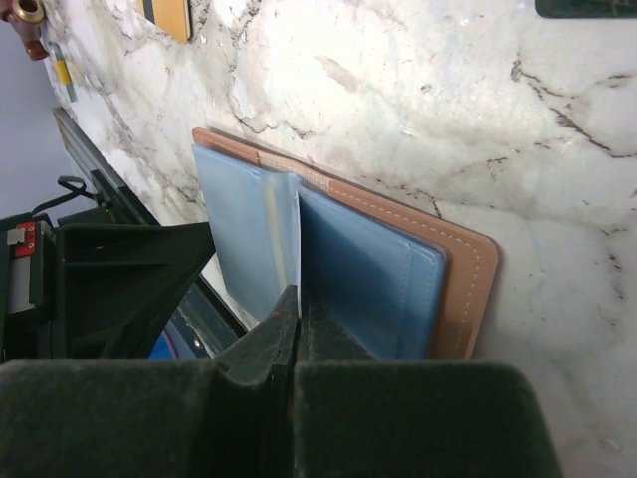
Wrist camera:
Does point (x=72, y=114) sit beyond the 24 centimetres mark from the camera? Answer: Yes
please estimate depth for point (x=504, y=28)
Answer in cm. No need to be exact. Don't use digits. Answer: Eight centimetres
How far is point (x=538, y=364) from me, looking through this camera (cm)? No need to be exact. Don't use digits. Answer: Ten centimetres
